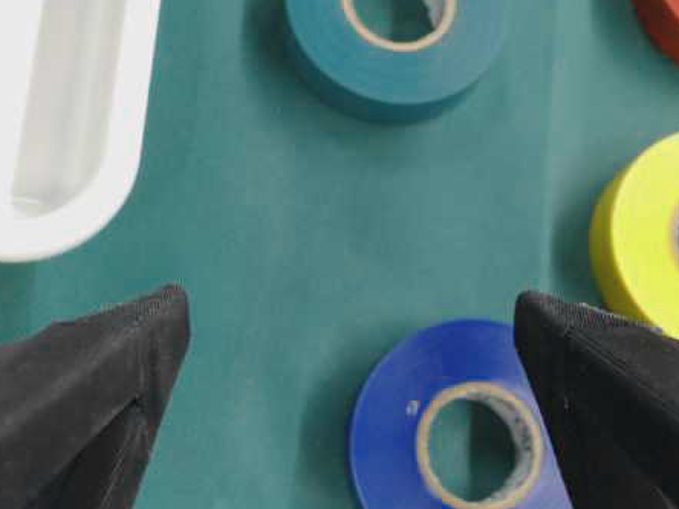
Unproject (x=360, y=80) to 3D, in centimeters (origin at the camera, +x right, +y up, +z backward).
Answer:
(0.6, 5.4, -30.2)

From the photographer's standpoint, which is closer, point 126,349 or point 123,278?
point 126,349

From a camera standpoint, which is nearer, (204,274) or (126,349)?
(126,349)

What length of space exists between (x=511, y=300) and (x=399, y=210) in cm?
4.5

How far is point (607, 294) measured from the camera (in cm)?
30.8

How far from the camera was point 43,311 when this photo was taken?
287mm

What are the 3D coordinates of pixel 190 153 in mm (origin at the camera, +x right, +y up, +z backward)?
(-47, 32, -306)

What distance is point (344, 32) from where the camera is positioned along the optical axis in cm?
30.5

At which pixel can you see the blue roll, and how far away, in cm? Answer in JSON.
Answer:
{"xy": [467, 448], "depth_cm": 29.3}

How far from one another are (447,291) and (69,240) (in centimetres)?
11.7

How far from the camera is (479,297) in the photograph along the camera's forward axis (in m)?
0.307

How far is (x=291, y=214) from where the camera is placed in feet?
1.001

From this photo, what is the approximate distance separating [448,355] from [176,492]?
88 mm

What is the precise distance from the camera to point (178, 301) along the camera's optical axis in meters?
0.159

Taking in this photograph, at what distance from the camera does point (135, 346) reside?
0.446 feet

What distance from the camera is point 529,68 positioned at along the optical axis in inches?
12.99

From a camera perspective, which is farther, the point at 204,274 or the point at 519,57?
the point at 519,57

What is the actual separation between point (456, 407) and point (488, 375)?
2.0 centimetres
